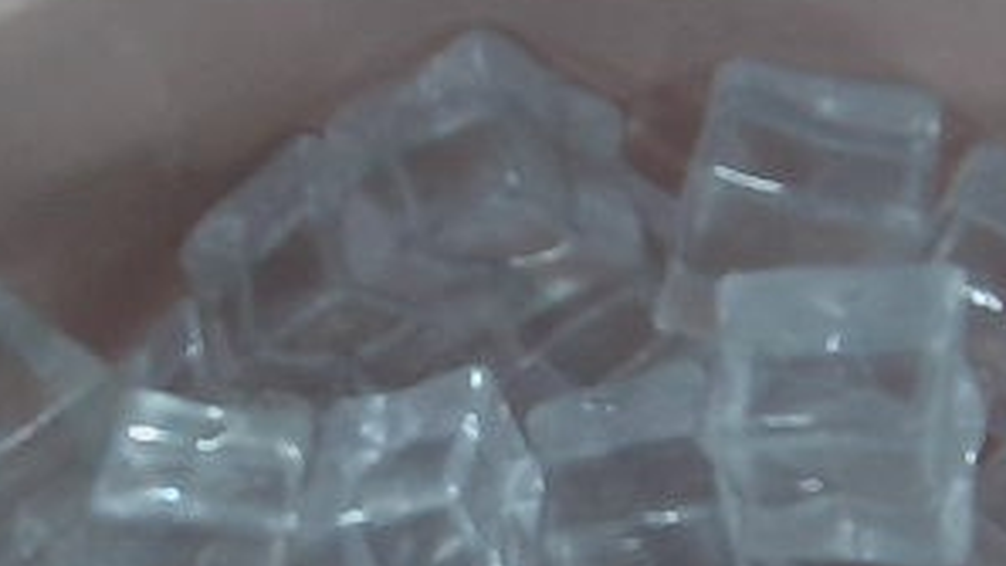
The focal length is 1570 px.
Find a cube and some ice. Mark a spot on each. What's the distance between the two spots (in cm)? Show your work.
Cube: at (811, 171), depth ~ 15.1 cm
Ice: at (841, 432), depth ~ 15.0 cm
Offset in the image plane ~ 2.5 cm
Depth offset = 15.1 - 15.0 = 0.1 cm
Straight-line distance = sqrt(offset in the image plane**2 + depth offset**2) = sqrt(2.5**2 + 0.1**2) = 2.5 cm
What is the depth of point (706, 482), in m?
0.159
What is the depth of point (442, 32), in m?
0.145
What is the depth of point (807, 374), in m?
0.151
